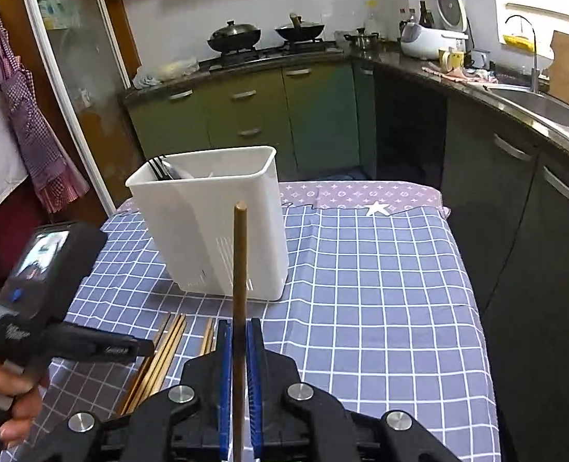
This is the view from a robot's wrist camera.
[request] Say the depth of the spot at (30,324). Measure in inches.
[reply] 5.6 in
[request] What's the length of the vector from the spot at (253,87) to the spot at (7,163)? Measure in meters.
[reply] 1.266 m
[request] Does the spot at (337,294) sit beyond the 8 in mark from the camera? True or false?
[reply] True
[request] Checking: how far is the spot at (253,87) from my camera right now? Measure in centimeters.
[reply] 159.1 cm
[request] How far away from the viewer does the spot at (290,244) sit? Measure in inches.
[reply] 16.6 in
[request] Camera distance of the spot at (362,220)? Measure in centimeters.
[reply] 45.3 cm
